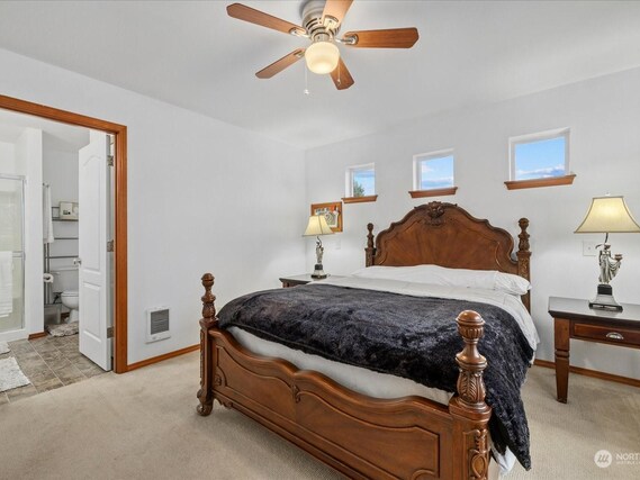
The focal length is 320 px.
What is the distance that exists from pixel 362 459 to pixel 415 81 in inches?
109

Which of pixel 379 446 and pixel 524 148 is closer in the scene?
pixel 379 446

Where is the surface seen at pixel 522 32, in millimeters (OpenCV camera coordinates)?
(1332, -1369, 2086)

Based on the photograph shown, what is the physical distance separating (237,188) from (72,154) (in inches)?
115

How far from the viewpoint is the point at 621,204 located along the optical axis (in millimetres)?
2336

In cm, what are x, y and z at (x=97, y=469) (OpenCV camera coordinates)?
(-118, 122, 170)

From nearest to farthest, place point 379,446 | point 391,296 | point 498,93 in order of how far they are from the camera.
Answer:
point 379,446 < point 391,296 < point 498,93

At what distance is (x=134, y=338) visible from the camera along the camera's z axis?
299 centimetres

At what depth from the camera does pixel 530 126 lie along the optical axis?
298cm

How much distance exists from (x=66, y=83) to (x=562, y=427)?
4384 millimetres

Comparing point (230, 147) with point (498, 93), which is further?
point (230, 147)

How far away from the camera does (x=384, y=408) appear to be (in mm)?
1321

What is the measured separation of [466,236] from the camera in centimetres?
324

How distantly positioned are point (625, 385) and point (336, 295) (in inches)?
96.4

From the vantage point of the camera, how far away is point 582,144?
2.74 metres

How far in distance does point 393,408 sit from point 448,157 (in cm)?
303

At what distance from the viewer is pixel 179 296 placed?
3.33 m

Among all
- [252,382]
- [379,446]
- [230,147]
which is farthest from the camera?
[230,147]

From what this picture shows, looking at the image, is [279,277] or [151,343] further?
[279,277]

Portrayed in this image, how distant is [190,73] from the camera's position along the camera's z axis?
103 inches

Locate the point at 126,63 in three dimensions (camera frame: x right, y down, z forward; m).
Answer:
(-1.50, -1.37, 2.49)

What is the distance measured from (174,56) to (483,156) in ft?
9.61

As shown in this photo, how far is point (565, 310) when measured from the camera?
2.28 m
